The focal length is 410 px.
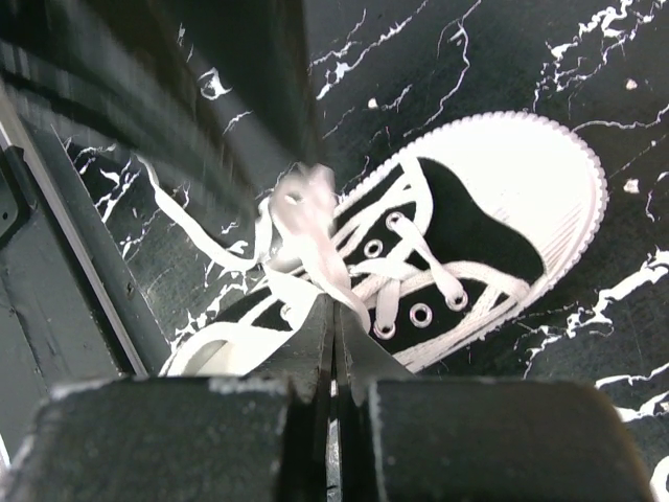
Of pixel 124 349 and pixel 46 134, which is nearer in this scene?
pixel 124 349

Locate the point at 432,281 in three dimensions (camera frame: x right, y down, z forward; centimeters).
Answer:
(3.7, 1.0, 16.0)

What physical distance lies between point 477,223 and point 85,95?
0.14 metres

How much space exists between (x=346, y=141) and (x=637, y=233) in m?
0.15

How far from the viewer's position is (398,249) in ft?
0.55

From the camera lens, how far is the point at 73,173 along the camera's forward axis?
0.32 m

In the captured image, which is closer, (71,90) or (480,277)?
(71,90)

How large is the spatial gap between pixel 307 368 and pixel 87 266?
11.30 inches

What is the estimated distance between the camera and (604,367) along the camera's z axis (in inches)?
7.17

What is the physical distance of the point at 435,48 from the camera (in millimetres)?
224

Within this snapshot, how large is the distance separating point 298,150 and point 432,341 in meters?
0.09

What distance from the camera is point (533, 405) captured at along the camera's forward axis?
3.3 cm

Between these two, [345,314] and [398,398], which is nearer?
[398,398]

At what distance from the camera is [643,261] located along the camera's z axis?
0.18m

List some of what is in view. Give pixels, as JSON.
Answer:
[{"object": "white lace", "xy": [305, 225]}]

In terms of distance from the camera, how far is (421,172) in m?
0.18

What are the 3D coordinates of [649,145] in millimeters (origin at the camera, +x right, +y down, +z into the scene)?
(142, -50, 185)

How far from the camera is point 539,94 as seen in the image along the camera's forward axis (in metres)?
0.20
